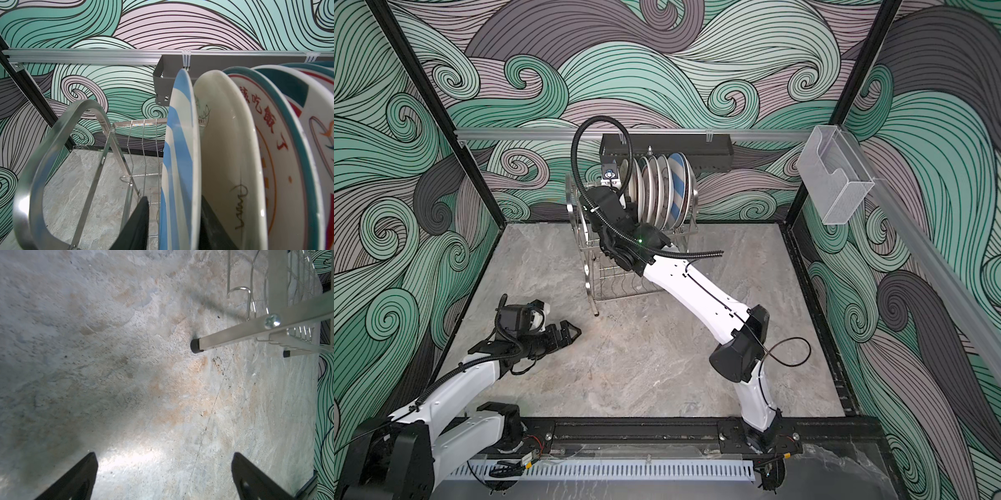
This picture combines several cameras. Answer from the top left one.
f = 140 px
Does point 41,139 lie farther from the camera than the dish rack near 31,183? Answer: yep
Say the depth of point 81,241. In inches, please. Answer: About 16.4 inches.
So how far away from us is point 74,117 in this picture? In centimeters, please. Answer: 17.0 centimeters or so.
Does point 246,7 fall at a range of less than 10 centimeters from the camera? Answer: nope
